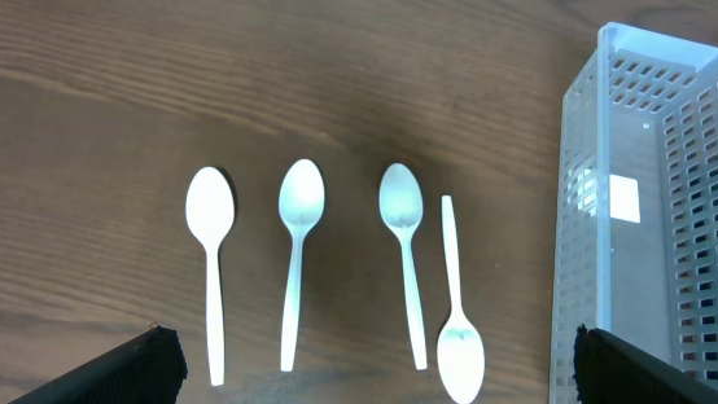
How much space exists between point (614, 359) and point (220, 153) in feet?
1.139

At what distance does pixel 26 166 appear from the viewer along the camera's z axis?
0.354 m

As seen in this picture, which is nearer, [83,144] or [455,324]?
[455,324]

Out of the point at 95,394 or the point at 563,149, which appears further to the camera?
the point at 563,149

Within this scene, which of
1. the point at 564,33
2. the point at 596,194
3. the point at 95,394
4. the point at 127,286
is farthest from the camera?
the point at 564,33

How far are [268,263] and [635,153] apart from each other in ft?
1.197

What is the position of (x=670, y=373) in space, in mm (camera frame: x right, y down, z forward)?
(52, 29, 68)

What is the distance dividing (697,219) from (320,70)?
363mm

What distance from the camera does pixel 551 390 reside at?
318 millimetres

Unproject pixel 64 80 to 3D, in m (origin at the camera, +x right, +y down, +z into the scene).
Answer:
(-0.266, -0.110, 0.387)

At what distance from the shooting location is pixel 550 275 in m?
0.355

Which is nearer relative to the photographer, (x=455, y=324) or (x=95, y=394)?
(x=95, y=394)

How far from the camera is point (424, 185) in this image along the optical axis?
1.235 feet

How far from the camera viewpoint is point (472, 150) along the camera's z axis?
39.4 centimetres

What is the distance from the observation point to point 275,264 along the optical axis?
0.340 m

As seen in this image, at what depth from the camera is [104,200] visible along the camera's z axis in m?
0.349

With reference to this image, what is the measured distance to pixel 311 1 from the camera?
1.464 ft

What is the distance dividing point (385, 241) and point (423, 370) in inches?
4.16

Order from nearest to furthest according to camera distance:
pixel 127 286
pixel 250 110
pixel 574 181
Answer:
pixel 127 286
pixel 574 181
pixel 250 110

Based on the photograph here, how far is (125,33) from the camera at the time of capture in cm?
41.2

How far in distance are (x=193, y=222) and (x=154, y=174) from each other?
59mm

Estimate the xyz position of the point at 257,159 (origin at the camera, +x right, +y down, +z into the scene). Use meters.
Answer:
(-0.089, -0.037, 0.373)

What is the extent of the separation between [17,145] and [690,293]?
574 mm
